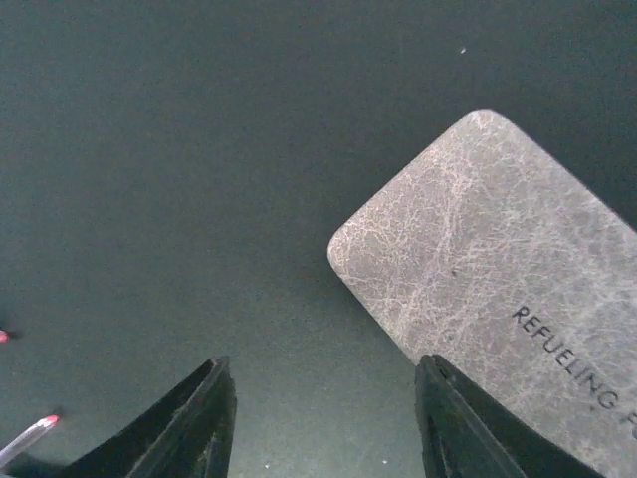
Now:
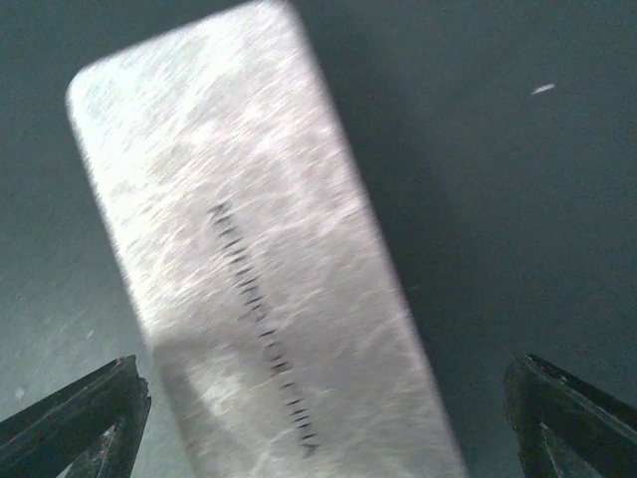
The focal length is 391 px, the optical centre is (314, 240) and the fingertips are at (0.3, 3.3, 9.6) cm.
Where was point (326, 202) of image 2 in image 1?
[626, 270]
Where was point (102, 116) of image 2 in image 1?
[372, 272]
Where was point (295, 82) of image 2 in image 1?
[538, 173]
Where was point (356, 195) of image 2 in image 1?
out of view
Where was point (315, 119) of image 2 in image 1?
[574, 200]
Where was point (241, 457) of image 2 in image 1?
out of view
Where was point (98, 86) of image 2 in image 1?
[356, 246]
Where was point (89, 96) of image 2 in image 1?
[350, 258]
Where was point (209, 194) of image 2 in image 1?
[504, 304]
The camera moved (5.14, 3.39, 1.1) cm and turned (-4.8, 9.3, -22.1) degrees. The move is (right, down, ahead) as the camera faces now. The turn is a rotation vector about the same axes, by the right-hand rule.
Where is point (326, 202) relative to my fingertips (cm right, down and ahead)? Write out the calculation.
Same point in image 1: (626, 270)
Lens distortion: small
Without the rotation = (626, 270) rotated by (4.8, -9.3, 22.1) degrees = (508, 328)
Disparity in x = 508 - 326 = 182 px
Pixels from centre = 508 - 314 = 194 px
Depth = (focal length * move right - pixels from centre * move ahead) / disparity = (391 * 5.14 - 194 * 1.1) / 182 = (2009.74 - 213.4) / 182 = 1796.34 / 182 = 9.9 cm
Right of the camera = (x - centre x) * depth / focal length = (326 - 314) * 9.9 / 391 = 0.3 cm
Down from the camera = (y - centre y) * depth / focal length = (202 - 240) * 9.9 / 391 = -1.0 cm
From the fingertips = (right, down, depth) - fingertips = (0.3, -1.0, 9.9) - (0.3, 3.3, 9.6) = (0.0, -4.3, 0.3) cm
If I closed now, would that point be between the fingertips? no
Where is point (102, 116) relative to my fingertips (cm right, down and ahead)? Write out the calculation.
Same point in image 1: (372, 272)
Lens distortion: small
Without the rotation = (372, 272) rotated by (4.8, -9.3, 22.1) degrees = (300, 247)
Disparity in x = 300 - 102 = 198 px
Pixels from centre = 300 - 314 = -14 px
Depth = (focal length * move right - pixels from centre * move ahead) / disparity = (391 * 5.14 - (-14) * 1.1) / 198 = (2009.74 - (-15.4)) / 198 = 2025.14 / 198 = 10.2 cm
Right of the camera = (x - centre x) * depth / focal length = (102 - 314) * 10.2 / 391 = -5.5 cm
Down from the camera = (y - centre y) * depth / focal length = (116 - 240) * 10.2 / 391 = -3.2 cm
From the fingertips = (right, down, depth) - fingertips = (-5.5, -3.2, 10.2) - (0.3, 3.3, 9.6) = (-5.8, -6.5, 0.6) cm
If I closed now, would that point be between the fingertips? no
